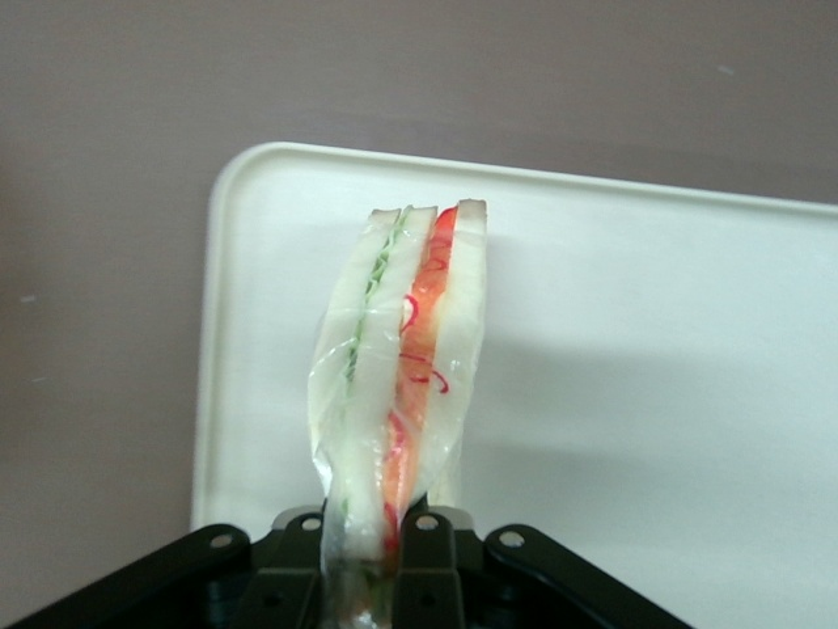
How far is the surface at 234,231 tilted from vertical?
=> 87°
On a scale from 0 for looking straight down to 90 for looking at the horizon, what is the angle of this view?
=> 6°
